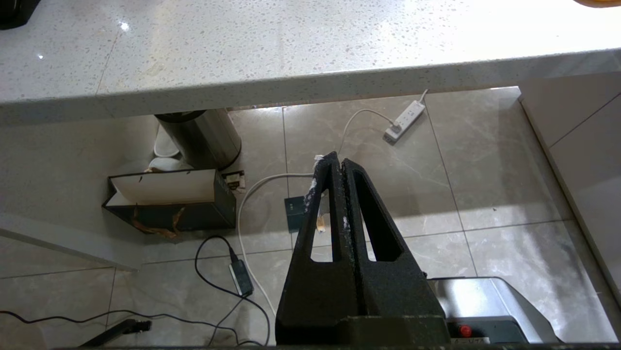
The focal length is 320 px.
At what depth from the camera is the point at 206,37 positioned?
0.340 metres

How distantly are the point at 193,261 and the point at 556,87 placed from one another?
4.465 ft

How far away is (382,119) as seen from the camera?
1307mm

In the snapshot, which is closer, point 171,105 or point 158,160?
point 171,105

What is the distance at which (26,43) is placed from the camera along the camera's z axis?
13.45 inches

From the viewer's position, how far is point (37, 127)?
0.713 meters

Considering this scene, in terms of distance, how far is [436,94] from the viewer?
1364 millimetres

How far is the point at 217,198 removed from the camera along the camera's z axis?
936 millimetres

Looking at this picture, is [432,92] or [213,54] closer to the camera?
[213,54]

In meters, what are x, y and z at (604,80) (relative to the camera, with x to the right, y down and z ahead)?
(0.833, -0.275, 0.895)

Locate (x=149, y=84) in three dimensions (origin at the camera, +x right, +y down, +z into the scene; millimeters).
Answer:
(-159, -92, 314)

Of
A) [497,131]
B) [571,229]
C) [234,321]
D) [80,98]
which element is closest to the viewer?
[80,98]

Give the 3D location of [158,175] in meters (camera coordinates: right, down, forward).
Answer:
(-0.443, -0.007, 0.927)

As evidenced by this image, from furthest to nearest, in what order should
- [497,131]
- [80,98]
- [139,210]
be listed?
1. [497,131]
2. [139,210]
3. [80,98]

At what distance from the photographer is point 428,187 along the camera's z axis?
46.25 inches

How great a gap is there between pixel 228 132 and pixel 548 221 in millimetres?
1176

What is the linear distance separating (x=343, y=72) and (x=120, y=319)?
3.597ft

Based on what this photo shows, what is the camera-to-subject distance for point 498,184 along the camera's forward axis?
1.171m

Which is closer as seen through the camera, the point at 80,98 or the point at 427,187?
the point at 80,98

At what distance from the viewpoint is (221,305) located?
1.019 metres

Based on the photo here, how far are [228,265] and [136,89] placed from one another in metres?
0.854

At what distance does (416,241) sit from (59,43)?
1.048 metres

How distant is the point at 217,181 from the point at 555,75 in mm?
819
